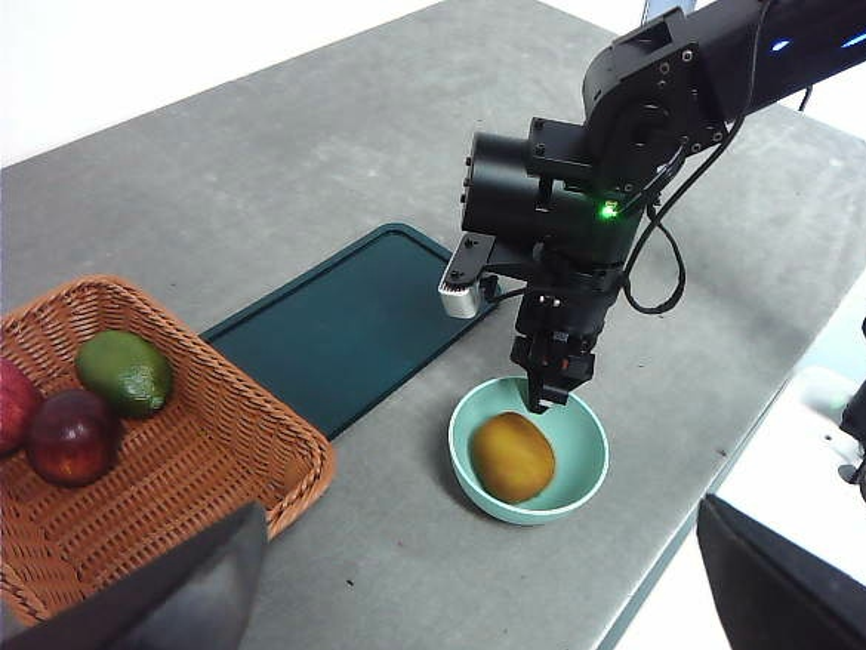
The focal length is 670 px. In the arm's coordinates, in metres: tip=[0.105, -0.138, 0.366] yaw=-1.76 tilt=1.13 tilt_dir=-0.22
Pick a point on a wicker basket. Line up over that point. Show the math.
Wicker basket: at (179, 473)
Spot straight below the gripper: below the picture
Offset right in the picture ≈ -0.213 m
Offset up in the picture ≈ 0.226 m
Picture right, in the arm's axes = (cos(yaw), sin(yaw)) = (cos(-1.76), sin(-1.76)) = (-0.188, -0.982)
Picture up, in the arm's axes = (-sin(yaw), cos(yaw)) = (0.982, -0.188)
Move = offset right × picture right + offset up × picture up = -0.213 × (-0.188, -0.982) + 0.226 × (0.982, -0.188) = (0.262, 0.167) m
Target = tip + move = (0.105, -0.138) + (0.262, 0.167) = (0.367, 0.029) m
Distance to move = √(0.262² + 0.167²) = 0.311 m
Lined up already (within 0.02 m)? 0.311 ≥ 0.02, so no
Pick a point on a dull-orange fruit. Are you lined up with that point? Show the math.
Dull-orange fruit: at (514, 455)
Spot straight below the gripper: below the picture
Offset right in the picture ≈ 0.037 m
Offset up in the picture ≈ 0.231 m
Picture right, in the arm's axes = (cos(yaw), sin(yaw)) = (cos(-1.76), sin(-1.76)) = (-0.188, -0.982)
Picture up, in the arm's axes = (-sin(yaw), cos(yaw)) = (0.982, -0.188)
Move = offset right × picture right + offset up × picture up = 0.037 × (-0.188, -0.982) + 0.231 × (0.982, -0.188) = (0.220, -0.080) m
Target = tip + move = (0.105, -0.138) + (0.220, -0.080) = (0.325, -0.218) m
Distance to move = √(0.220² + (-0.080)²) = 0.234 m
Lined up (within 0.02 m)? 0.234 ≥ 0.02, so no
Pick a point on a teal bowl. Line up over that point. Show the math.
Teal bowl: at (581, 476)
Spot straight below the gripper: below the picture
Offset right in the picture ≈ 0.089 m
Offset up in the picture ≈ 0.224 m
Picture right, in the arm's axes = (cos(yaw), sin(yaw)) = (cos(-1.76), sin(-1.76)) = (-0.188, -0.982)
Picture up, in the arm's axes = (-sin(yaw), cos(yaw)) = (0.982, -0.188)
Move = offset right × picture right + offset up × picture up = 0.089 × (-0.188, -0.982) + 0.224 × (0.982, -0.188) = (0.203, -0.130) m
Target = tip + move = (0.105, -0.138) + (0.203, -0.130) = (0.308, -0.268) m
Distance to move = √(0.203² + (-0.130)²) = 0.241 m
Lined up already (within 0.02 m)? 0.241 ≥ 0.02, so no
